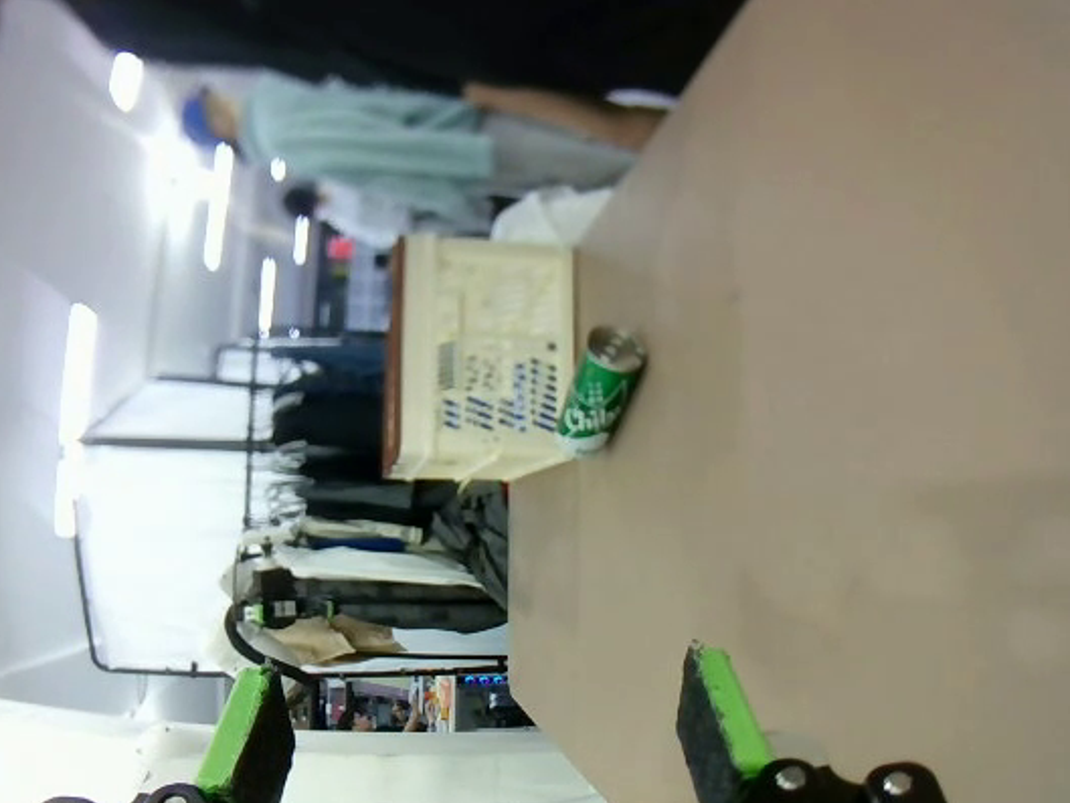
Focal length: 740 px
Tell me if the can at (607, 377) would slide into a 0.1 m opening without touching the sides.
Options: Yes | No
Yes
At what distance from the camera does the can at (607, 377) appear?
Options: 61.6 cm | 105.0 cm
61.6 cm
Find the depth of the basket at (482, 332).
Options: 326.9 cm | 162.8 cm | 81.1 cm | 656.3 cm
81.1 cm
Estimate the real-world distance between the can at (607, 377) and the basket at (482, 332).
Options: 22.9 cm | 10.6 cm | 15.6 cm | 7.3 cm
22.9 cm
